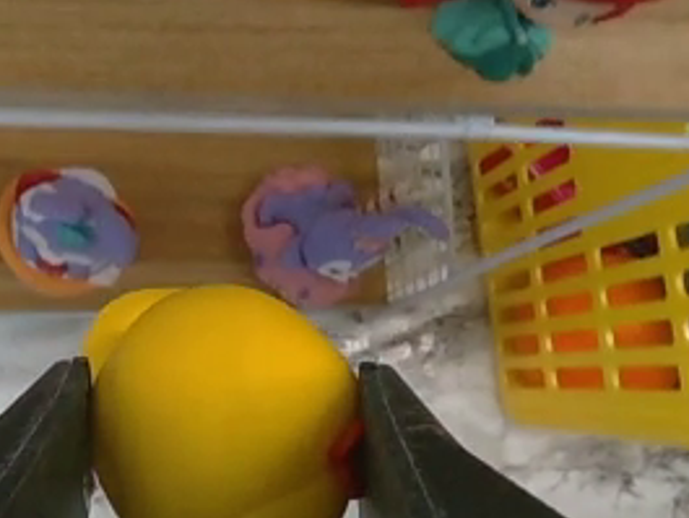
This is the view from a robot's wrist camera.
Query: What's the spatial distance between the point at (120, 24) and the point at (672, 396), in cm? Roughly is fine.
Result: 23 centimeters.
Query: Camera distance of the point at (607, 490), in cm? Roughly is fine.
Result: 50 centimeters.
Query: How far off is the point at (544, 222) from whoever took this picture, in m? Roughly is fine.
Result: 0.43 meters.
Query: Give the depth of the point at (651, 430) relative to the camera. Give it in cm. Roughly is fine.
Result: 37 centimeters.
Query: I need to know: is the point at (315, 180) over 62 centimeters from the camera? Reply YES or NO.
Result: NO.
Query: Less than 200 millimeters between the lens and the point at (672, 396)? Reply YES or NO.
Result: NO.
